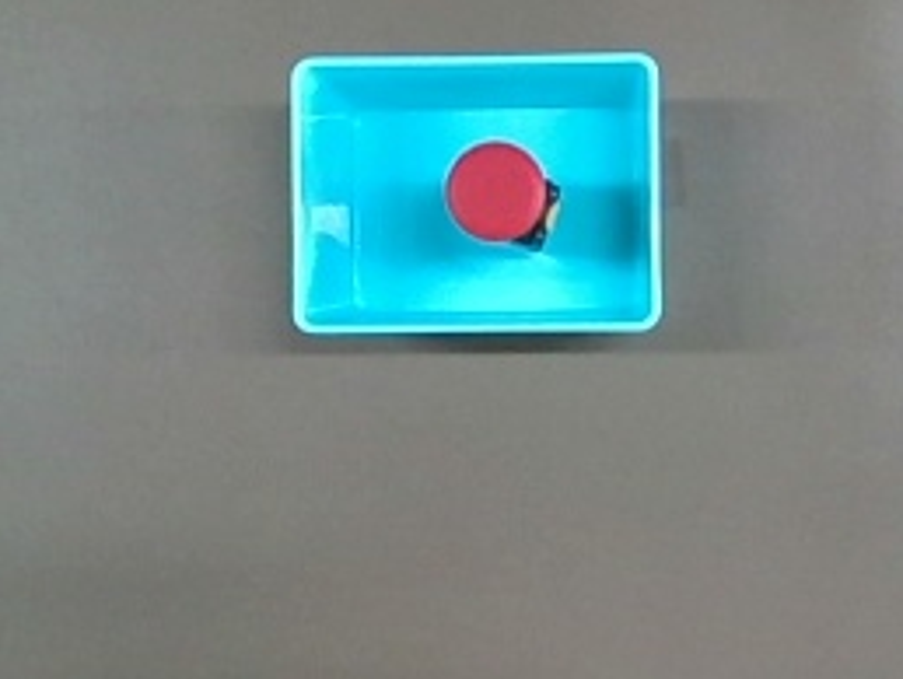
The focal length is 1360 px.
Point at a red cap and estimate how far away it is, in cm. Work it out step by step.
Position in the image: (498, 194)
Endpoints: (446, 190), (547, 190)
Size in the image = 547 - 446 = 101 px
Actual size: about 3.9 cm
Distance from the camera = focal length * actual size / size in the image = 1360 * 3.9 / 101 = 52.5 cm
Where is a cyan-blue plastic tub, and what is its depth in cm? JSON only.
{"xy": [383, 124], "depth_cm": 59.8}
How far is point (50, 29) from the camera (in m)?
0.606
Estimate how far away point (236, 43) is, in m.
0.604
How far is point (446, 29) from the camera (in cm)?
60.3
